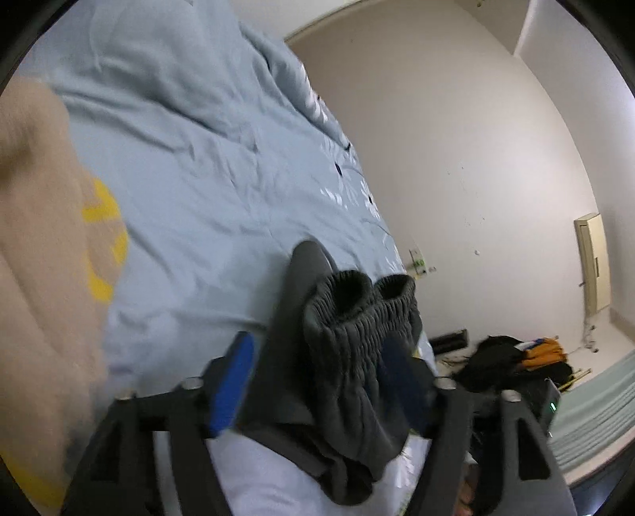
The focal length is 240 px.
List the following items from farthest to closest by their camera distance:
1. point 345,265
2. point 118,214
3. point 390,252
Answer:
point 390,252 > point 345,265 > point 118,214

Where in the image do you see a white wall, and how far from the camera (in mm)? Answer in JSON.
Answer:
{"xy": [457, 139], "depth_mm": 1468}

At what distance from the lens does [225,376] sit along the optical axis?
0.070 metres

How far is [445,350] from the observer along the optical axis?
1.708 metres

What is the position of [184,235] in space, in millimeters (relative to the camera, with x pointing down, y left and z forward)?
(-34, 122, 205)

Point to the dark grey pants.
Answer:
(349,417)

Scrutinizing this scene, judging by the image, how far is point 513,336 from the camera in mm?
1513

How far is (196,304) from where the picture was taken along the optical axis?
18.8 centimetres

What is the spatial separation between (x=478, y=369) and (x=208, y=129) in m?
2.165

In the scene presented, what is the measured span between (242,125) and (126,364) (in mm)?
318

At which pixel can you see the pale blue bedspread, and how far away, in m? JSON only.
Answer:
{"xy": [191, 167], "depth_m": 0.229}

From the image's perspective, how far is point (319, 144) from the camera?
24.78 inches

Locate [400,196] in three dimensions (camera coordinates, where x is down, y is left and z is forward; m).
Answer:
(-0.599, -0.676, 1.794)

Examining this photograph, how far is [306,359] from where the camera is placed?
13.9 cm

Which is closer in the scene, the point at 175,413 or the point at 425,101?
the point at 175,413

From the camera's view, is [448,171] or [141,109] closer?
[141,109]

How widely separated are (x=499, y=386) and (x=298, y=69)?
2104 millimetres

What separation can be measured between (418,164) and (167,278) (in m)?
1.951

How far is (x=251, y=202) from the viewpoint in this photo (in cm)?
28.4

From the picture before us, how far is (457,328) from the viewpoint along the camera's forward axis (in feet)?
5.807
